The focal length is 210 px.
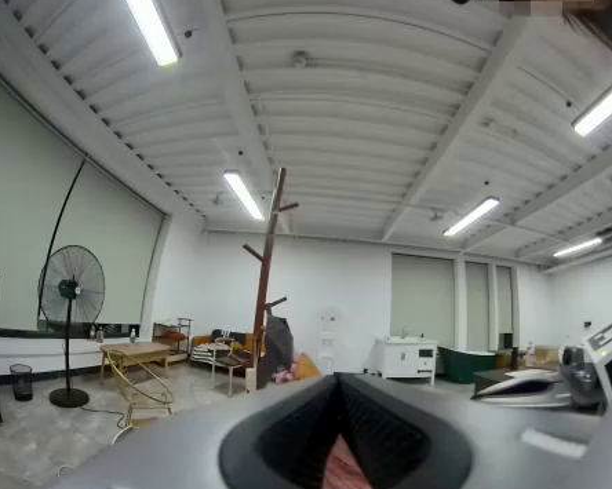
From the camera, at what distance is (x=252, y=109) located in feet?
6.004

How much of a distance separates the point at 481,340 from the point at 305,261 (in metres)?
4.013

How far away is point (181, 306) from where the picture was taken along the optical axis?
367.2cm

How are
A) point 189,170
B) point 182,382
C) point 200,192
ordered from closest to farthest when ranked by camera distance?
point 182,382
point 189,170
point 200,192

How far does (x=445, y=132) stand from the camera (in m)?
1.607

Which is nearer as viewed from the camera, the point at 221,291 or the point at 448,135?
the point at 448,135

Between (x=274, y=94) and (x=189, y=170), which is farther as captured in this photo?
(x=189, y=170)

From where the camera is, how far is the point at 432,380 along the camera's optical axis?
2.639 m

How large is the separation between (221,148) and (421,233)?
3.611 metres

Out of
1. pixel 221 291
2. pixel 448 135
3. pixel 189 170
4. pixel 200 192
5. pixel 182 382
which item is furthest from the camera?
pixel 221 291

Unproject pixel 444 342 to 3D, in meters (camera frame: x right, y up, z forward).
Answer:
(2.651, -1.832, 3.156)

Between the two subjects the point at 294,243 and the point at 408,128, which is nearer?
the point at 408,128

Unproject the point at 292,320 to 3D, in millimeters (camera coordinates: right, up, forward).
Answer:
(-255, -1361, 3573)

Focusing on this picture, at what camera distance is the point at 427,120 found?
159.4cm

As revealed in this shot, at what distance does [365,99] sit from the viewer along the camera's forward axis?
157.0 centimetres

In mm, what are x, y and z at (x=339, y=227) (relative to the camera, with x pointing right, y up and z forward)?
(656, 333, 4034)

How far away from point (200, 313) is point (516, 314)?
22.223ft

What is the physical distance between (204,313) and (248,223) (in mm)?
1992

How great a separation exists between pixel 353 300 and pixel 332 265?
2.580 feet

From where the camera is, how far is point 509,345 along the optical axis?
9.560 feet

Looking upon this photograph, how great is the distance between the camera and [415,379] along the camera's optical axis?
2.740 meters

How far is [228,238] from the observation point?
4298 millimetres

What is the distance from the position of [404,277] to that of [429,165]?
235.0 centimetres
